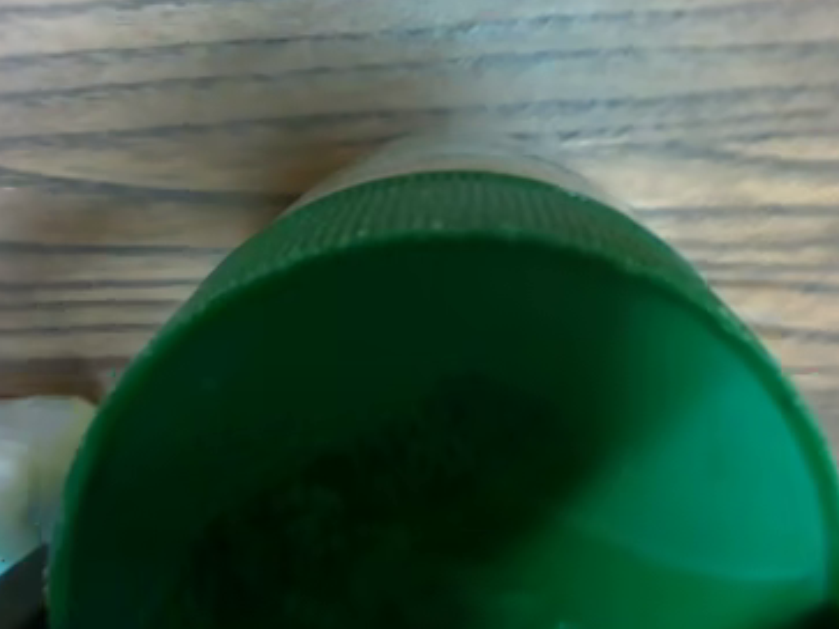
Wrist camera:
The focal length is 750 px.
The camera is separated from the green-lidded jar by 0.063 metres.
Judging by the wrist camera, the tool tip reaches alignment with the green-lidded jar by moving up.
